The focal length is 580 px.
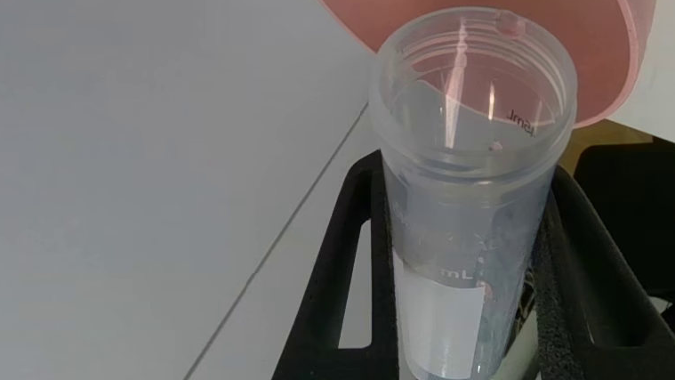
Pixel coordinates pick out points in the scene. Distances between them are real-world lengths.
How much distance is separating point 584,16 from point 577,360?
0.201 metres

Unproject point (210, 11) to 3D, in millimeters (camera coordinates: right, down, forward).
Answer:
(-64, -92, 305)

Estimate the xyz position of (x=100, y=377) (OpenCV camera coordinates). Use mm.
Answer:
(-135, 108, 349)

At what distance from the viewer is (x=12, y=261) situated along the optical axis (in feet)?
0.925

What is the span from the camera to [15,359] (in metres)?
0.304

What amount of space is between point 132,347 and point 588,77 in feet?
0.967

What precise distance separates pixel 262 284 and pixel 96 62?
0.205m

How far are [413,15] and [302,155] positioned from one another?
0.154 m

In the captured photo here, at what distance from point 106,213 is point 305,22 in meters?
0.158

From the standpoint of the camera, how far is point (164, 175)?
0.325 metres

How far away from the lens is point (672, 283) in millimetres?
1022

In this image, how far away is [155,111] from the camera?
1.000 feet

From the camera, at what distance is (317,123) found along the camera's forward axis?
15.88 inches

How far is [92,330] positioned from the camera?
33.1cm

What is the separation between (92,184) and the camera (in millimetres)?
296

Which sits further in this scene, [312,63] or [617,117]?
[312,63]

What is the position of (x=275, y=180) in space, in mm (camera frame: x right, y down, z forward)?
(-40, -7, 393)

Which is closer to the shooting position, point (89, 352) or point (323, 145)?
point (89, 352)

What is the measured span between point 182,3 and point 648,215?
1069 mm

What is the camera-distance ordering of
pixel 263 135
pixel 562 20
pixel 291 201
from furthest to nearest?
pixel 291 201
pixel 263 135
pixel 562 20

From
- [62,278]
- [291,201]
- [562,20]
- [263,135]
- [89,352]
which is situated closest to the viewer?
[562,20]

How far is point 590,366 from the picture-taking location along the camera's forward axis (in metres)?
0.071

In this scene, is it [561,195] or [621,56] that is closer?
[561,195]
